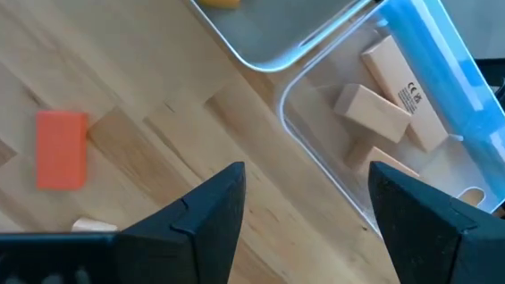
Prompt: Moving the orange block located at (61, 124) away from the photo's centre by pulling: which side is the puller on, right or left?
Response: left

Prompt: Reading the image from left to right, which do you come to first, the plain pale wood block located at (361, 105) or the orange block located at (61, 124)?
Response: the orange block

